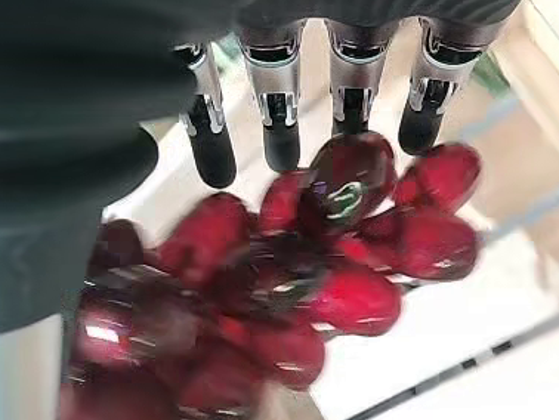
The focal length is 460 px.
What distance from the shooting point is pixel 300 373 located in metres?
0.123

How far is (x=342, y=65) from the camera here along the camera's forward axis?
4.78 inches

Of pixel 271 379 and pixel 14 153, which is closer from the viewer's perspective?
pixel 14 153

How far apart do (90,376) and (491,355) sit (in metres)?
0.300

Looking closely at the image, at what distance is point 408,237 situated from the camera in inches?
4.76

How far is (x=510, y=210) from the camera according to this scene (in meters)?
0.320

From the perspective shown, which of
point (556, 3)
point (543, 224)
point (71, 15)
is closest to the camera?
point (71, 15)

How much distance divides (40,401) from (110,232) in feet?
0.184

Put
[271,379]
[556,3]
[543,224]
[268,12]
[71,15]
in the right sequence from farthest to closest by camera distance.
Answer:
[543,224] → [556,3] → [271,379] → [268,12] → [71,15]

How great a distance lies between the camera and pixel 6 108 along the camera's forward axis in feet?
0.160

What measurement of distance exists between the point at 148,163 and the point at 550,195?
0.314m

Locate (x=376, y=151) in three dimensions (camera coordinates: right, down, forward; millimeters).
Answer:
(26, -15, 127)

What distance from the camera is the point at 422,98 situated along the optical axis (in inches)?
5.17

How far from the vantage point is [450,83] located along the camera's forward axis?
0.126 m

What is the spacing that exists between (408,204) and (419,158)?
0.049ft

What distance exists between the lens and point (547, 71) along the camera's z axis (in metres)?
0.259

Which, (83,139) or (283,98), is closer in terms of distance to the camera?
(83,139)

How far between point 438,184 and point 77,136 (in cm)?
9.6

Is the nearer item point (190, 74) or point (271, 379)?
point (190, 74)

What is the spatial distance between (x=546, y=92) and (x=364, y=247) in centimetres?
21.6

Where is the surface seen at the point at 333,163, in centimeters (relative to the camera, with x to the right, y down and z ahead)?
(1.4, -1.2, 12.6)

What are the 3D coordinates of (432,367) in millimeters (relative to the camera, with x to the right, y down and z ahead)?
(120, 123, 344)

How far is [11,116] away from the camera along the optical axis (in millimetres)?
49
